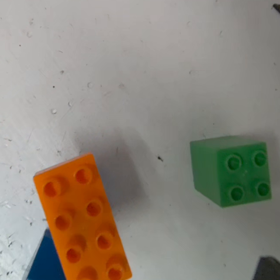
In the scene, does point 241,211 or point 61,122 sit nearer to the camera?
point 61,122

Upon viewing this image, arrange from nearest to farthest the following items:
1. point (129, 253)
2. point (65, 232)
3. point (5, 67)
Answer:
point (65, 232)
point (5, 67)
point (129, 253)

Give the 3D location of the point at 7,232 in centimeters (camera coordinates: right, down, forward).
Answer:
(-8.7, 5.5, 18.8)

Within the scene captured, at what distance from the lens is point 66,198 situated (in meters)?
0.146

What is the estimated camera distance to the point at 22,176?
7.35 inches

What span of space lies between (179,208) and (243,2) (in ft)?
0.473

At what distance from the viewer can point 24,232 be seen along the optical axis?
0.626 ft

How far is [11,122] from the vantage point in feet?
0.595

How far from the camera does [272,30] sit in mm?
218

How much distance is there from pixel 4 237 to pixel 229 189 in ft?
0.467

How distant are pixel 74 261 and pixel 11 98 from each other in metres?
0.100

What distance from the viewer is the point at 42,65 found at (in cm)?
18.2

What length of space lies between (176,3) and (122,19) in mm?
39

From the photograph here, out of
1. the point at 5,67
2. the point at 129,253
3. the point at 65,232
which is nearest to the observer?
the point at 65,232

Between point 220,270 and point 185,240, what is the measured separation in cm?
3.4

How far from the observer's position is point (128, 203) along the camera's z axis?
205 mm

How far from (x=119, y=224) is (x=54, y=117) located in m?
0.081

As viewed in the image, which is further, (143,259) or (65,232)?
(143,259)

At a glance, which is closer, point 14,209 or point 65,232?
point 65,232

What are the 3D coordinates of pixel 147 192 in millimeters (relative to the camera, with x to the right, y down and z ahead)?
(4, 33, 208)

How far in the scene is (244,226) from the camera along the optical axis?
0.744 feet

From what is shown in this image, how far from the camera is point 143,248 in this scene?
211 mm

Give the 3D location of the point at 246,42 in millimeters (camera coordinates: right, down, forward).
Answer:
(76, -67, 214)
